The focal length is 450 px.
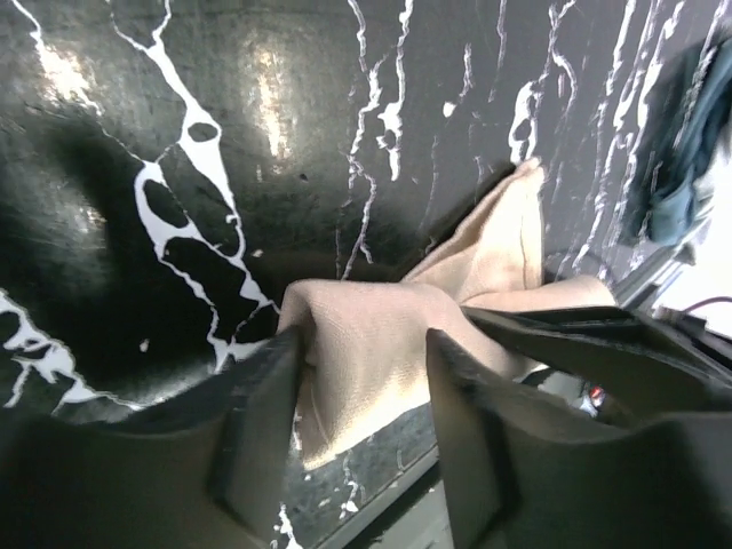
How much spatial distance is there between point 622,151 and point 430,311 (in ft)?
0.803

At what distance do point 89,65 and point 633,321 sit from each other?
7.96 inches

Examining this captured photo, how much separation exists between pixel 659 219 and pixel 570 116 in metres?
0.255

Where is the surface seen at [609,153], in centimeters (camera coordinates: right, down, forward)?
(16.5, -8.6, 30.3)

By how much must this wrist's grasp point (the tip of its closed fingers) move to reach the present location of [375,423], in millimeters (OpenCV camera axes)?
(5, 30, 2)

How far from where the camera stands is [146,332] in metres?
0.116

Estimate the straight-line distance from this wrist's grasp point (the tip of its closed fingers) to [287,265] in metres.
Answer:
0.034

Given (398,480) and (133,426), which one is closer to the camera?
(133,426)

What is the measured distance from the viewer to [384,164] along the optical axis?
155 mm

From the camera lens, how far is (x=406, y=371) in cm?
15.6

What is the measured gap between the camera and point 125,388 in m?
0.118

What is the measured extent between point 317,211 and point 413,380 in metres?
0.069

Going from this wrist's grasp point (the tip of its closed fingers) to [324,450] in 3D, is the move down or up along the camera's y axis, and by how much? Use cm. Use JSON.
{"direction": "down", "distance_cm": 3.5}

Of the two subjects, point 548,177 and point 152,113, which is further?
point 548,177

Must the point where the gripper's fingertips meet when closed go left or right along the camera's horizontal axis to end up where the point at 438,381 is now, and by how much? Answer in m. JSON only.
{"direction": "right", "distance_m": 0.022}

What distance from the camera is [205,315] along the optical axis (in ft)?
0.416

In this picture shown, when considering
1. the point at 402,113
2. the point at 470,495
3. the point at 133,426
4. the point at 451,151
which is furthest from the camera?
the point at 451,151

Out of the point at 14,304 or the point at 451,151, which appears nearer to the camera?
the point at 14,304

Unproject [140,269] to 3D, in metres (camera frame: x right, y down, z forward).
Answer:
(-0.056, -0.002, 0.109)

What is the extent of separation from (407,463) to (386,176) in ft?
0.576

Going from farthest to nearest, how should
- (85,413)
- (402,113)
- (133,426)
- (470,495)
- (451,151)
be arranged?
(451,151)
(402,113)
(85,413)
(470,495)
(133,426)

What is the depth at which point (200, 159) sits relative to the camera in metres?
0.110

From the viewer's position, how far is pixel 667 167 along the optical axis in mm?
424

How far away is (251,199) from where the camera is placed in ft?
0.406

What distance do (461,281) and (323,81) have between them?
119 millimetres

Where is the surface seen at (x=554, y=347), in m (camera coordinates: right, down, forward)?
(0.072, 0.026, 0.171)

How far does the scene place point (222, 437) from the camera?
7.1 centimetres
